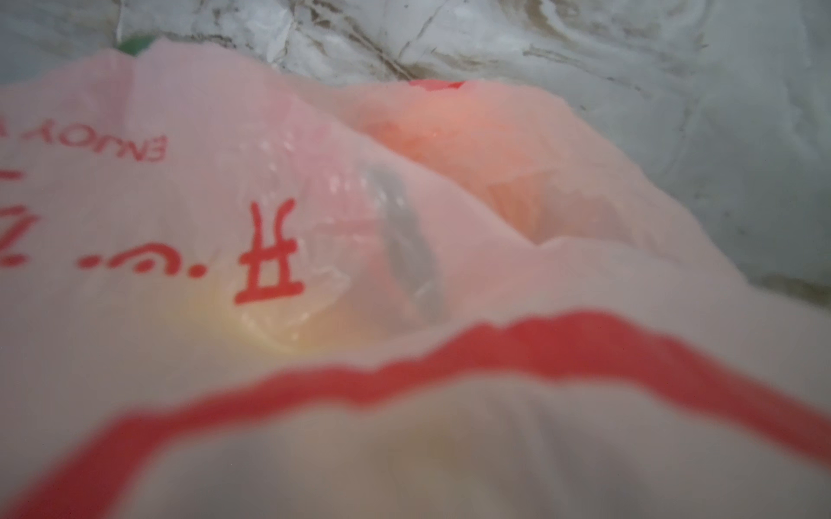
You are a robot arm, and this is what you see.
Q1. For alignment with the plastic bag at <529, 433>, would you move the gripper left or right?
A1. Right

